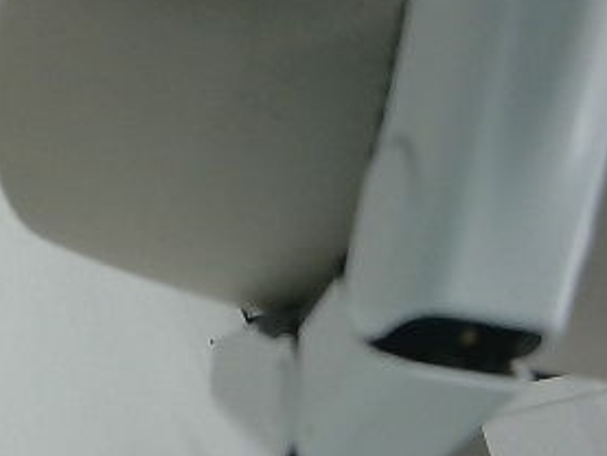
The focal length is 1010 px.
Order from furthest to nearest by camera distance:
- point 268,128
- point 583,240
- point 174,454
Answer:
point 174,454
point 268,128
point 583,240

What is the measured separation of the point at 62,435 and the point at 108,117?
274mm

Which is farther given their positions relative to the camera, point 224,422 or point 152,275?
point 224,422

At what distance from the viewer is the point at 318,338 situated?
103 millimetres

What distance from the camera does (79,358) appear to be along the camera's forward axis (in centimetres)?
40.1

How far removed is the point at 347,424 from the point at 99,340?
0.341 m

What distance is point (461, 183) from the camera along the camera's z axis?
0.082 metres

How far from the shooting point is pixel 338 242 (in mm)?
111

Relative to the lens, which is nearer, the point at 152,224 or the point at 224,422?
the point at 152,224

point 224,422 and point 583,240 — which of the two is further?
point 224,422

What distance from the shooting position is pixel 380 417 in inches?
3.93

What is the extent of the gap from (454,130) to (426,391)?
26 mm

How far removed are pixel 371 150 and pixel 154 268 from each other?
0.037 meters

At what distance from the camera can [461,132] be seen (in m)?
0.081

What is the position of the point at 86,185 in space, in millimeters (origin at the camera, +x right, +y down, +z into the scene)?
(-25, -5, 117)

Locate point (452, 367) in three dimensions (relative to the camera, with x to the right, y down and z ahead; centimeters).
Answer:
(1.3, 1.2, 9.1)

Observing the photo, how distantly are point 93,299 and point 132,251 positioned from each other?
12.64 inches

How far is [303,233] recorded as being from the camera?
11.1cm

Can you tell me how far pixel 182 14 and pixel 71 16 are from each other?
0.015 meters

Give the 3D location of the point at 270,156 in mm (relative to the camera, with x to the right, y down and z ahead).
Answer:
(-3, -8, 107)

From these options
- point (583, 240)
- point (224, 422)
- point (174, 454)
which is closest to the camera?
point (583, 240)

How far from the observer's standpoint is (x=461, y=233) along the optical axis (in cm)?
8.4

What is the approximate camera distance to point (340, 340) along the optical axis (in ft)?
0.322
